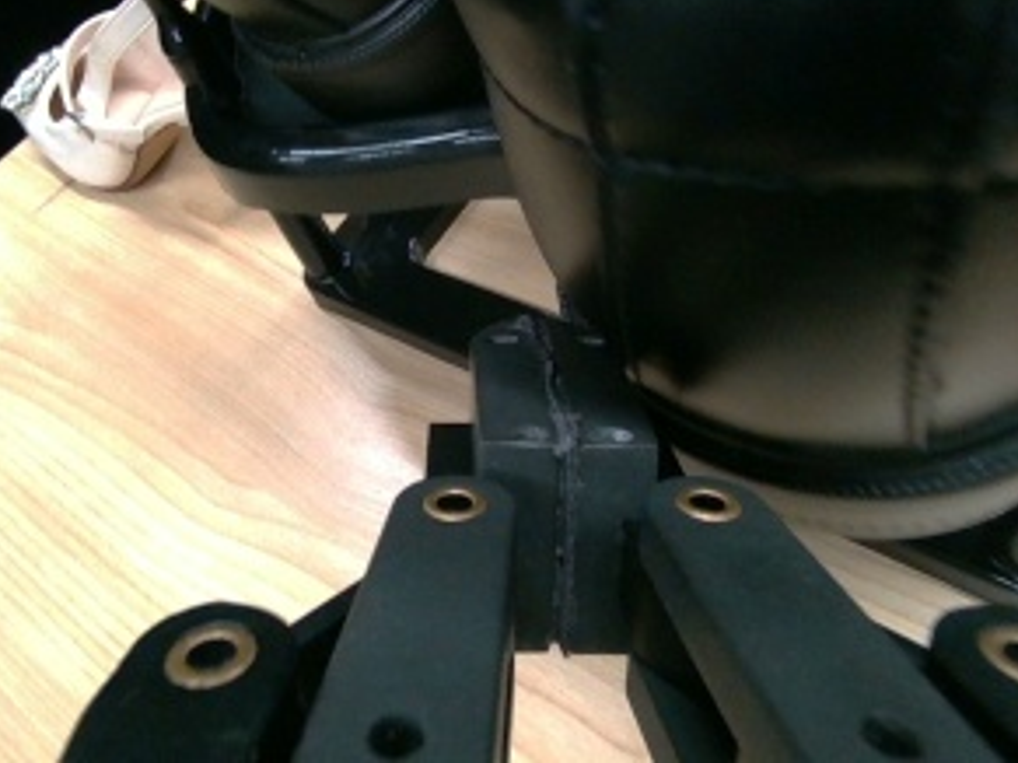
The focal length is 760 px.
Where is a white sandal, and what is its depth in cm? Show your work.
Location: (96, 106)
Opposite edges: (63, 42), (160, 157)
Size in the image = √((160 - 63)² + (157 - 42)²) = 150 px
Physical size ≈ 7.2 cm
Depth = focal length × physical size / size in the image = 760 × 7.2 / 150 = 36.5 cm
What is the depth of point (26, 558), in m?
0.285
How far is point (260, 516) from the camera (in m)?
0.268
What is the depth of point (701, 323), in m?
0.099
